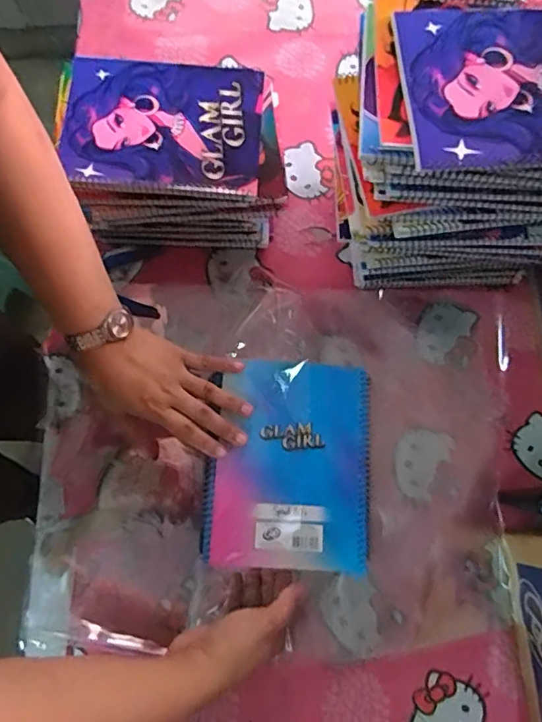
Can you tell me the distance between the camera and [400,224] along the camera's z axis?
1.537 feet

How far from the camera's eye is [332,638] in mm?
508

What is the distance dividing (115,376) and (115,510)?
0.157m

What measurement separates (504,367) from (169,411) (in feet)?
1.279

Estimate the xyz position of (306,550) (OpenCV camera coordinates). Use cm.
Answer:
(3.3, 17.8, 47.7)

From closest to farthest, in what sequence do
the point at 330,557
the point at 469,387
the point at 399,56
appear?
the point at 399,56
the point at 330,557
the point at 469,387

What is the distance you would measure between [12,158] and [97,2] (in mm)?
482

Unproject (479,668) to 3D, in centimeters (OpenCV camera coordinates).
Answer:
(21.1, 31.1, 51.4)

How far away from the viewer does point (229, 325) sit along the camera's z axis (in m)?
0.601

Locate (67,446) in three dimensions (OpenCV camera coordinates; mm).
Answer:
(-219, 93, 549)

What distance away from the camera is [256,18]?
2.316 ft

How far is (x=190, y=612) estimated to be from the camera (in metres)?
0.507

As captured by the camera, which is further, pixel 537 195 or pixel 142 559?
pixel 142 559

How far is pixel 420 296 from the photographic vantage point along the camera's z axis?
612 millimetres

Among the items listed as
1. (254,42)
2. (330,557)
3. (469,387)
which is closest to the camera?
(330,557)

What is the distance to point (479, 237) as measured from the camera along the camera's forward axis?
0.487 meters

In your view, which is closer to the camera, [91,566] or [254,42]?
[91,566]

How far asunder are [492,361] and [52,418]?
0.505 meters

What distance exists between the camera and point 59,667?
0.354 m

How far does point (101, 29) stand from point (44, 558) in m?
0.676

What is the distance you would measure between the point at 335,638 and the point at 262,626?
0.426ft

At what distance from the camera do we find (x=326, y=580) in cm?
52.8

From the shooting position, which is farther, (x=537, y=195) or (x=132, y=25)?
(x=132, y=25)
